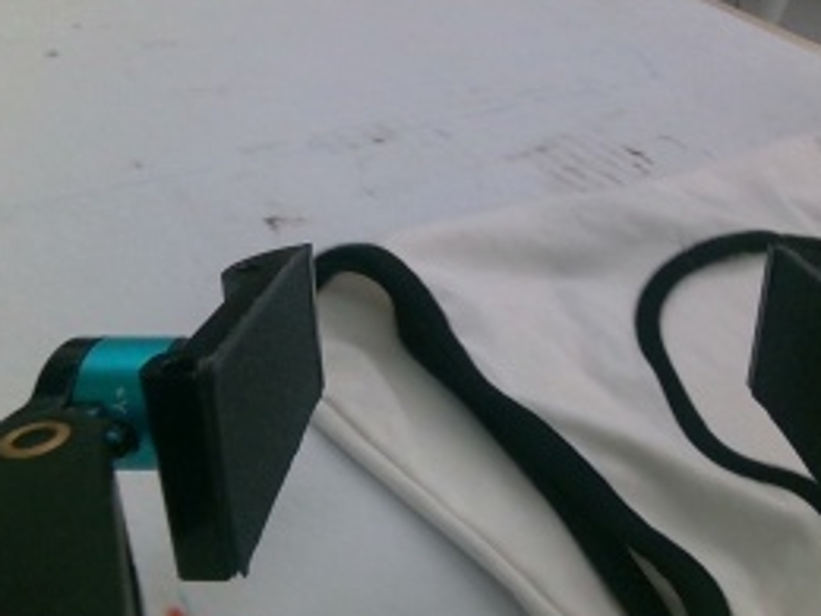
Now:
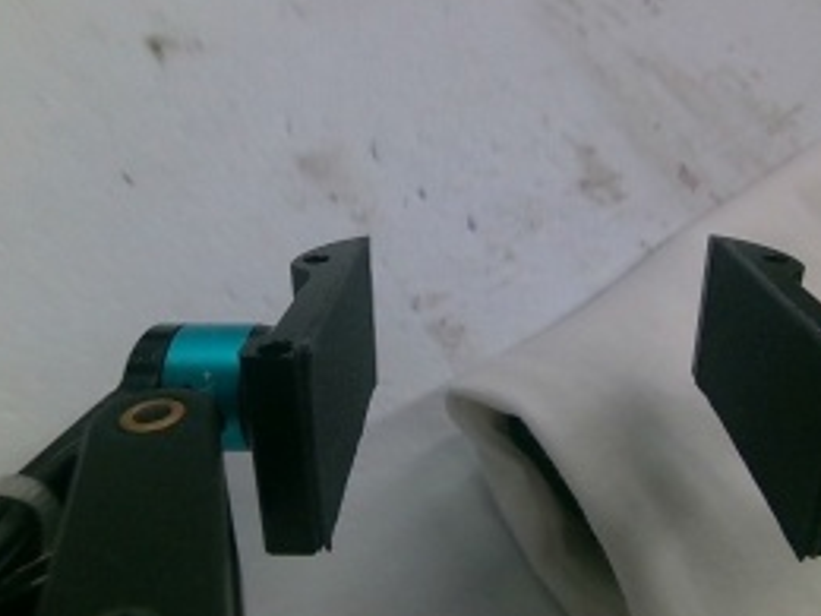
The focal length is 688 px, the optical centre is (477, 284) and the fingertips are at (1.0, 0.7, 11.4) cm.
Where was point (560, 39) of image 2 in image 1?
[566, 198]
